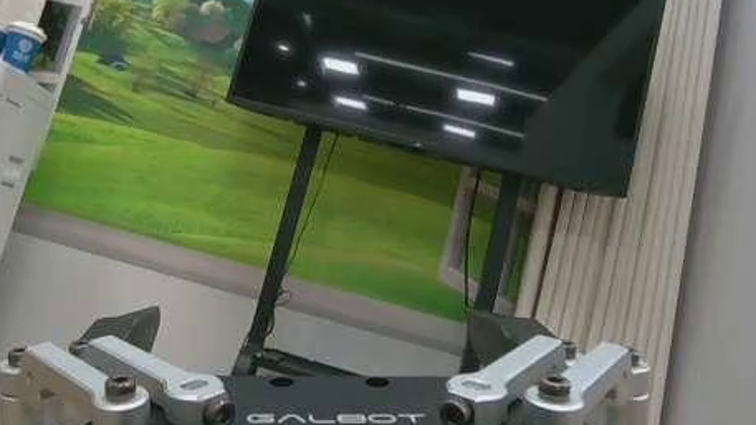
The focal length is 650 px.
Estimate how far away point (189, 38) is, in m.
1.86
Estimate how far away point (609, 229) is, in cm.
156.2
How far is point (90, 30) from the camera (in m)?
1.89
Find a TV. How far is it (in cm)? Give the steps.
Pixel: (447, 43)
Edge pixels: (253, 8), (646, 86)
Span in the image = √((646 − 253)² + (86 − 8)²) = 401 px
Actual span ≈ 93.7 cm
Distance from the camera = focal length × actual span ÷ span in the image = 650 × 93.7 ÷ 401 = 151.9 cm
